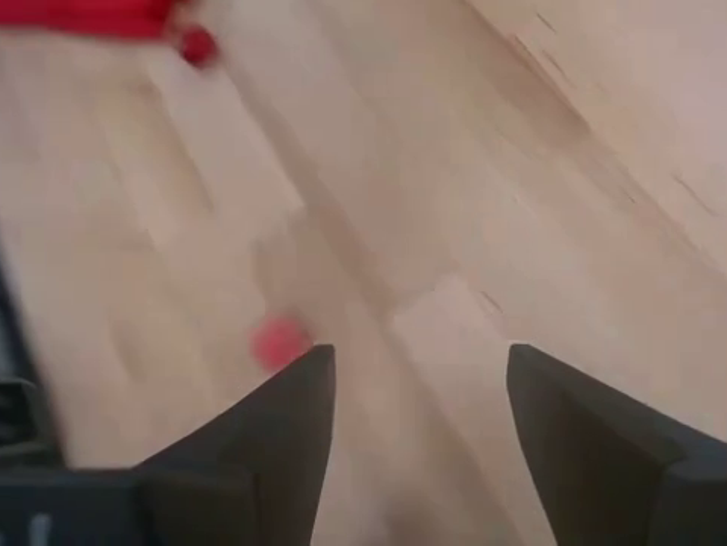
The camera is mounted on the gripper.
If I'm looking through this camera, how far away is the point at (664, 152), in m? 0.222 m
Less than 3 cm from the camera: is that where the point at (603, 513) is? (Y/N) N
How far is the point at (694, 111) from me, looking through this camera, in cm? 22.2 cm
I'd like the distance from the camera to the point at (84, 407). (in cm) 29.1 cm
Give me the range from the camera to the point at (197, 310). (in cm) 28.2 cm
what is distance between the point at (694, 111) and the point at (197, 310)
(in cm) 27.3 cm
